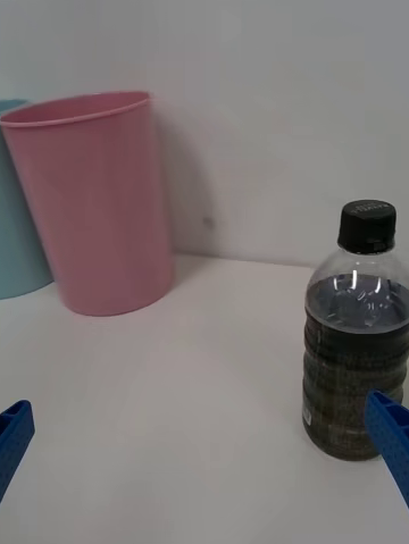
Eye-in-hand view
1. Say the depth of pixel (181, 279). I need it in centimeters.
I'd say 57.5 cm.
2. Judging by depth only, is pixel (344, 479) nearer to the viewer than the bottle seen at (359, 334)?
no
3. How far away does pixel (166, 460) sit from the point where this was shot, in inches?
Roughly 13.2 in.
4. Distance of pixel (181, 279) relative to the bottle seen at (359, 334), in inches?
It comes to 13.2 in.
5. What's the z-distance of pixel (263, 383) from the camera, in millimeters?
Maybe 398 mm.
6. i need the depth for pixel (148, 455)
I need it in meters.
The depth is 0.342 m.
